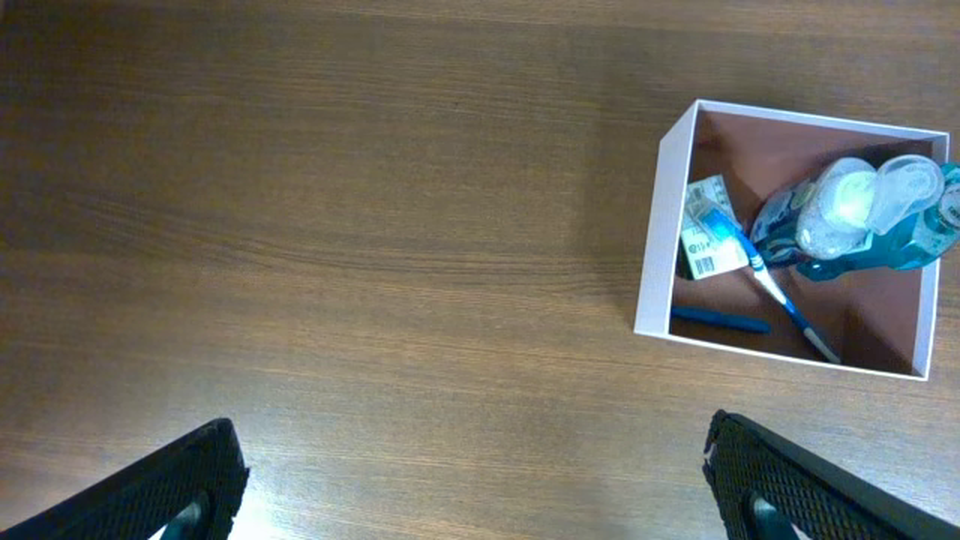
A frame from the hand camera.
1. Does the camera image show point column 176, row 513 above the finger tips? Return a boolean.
False
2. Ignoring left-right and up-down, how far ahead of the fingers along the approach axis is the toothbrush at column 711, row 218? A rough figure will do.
33cm
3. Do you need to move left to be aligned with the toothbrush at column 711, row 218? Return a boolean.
False
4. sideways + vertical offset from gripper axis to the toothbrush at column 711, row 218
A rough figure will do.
Right by 20cm / down by 7cm
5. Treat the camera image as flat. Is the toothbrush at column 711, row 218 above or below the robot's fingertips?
Above
